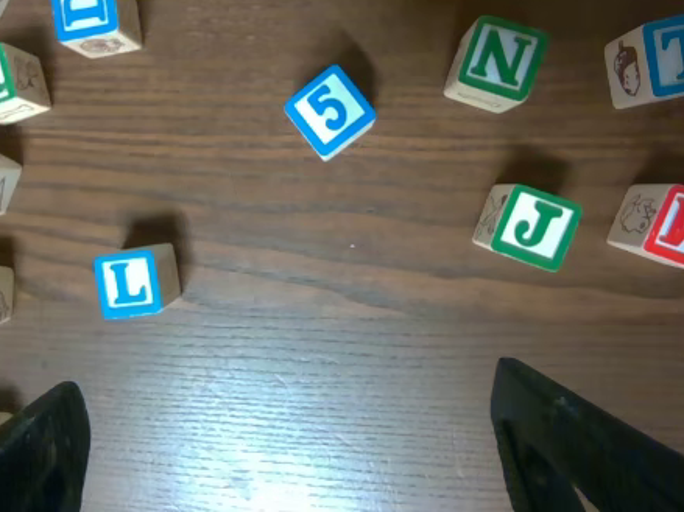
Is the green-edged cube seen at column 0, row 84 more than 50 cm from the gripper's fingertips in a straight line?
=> No.
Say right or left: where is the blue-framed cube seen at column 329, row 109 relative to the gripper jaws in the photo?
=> right
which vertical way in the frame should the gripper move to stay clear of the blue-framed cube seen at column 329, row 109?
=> down
